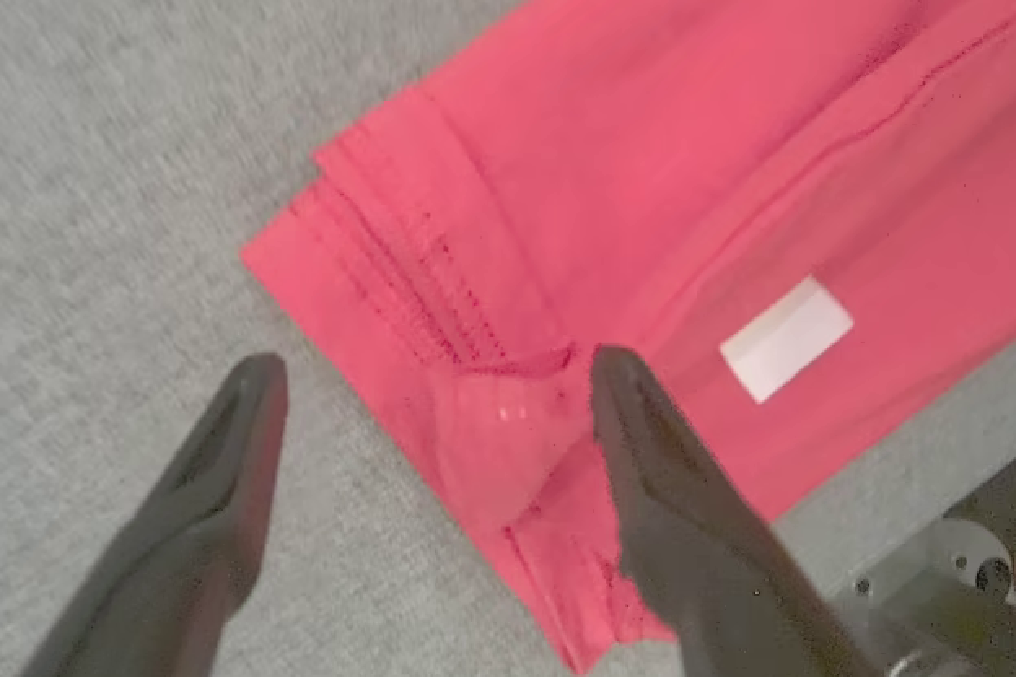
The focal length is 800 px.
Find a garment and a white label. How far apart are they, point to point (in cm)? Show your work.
Garment: at (938, 48), depth ≈ 15.3 cm
White label: at (801, 324), depth ≈ 16.8 cm
Difference in the image plane ≈ 5.8 cm
Depth difference = 16.8 − 15.3 = 1.5 cm
Distance = √(difference in the image plane² + depth difference²) = √(5.8² + 1.5²) = 6.0 cm
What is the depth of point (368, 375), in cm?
14.6
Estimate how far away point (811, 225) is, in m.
0.160
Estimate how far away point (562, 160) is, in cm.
15.2
